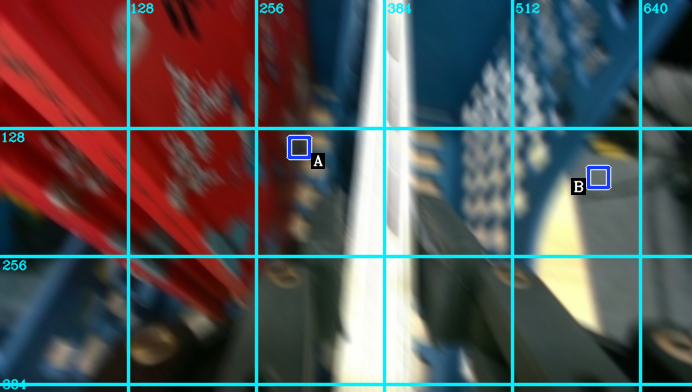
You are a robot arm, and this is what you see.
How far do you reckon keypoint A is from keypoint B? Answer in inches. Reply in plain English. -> Best guess: 44.3 inches.
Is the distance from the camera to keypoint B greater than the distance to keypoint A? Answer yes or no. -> Yes
